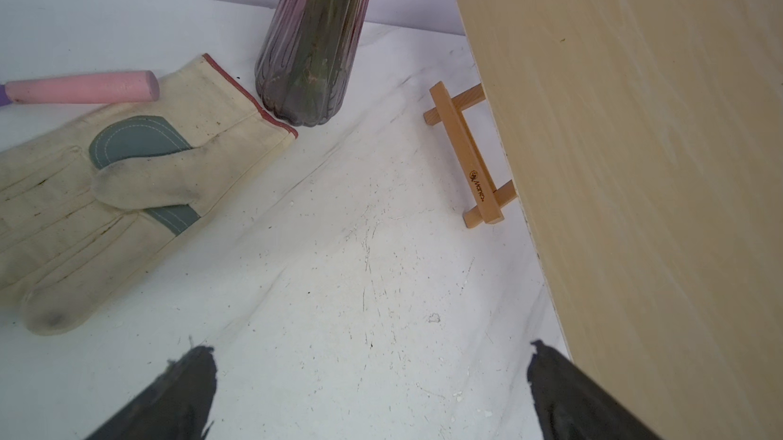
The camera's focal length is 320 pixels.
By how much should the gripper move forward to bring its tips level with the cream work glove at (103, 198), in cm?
Roughly 15.1cm ahead of the tips.
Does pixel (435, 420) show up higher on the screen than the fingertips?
Nope.
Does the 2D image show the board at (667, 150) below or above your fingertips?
The board at (667, 150) appears above the fingertips in the 2D image.
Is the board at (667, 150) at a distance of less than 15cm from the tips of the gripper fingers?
Nope
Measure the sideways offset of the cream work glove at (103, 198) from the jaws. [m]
Approximately 0.211m to the left.
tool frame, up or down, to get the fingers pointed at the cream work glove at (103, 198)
Move the gripper down.
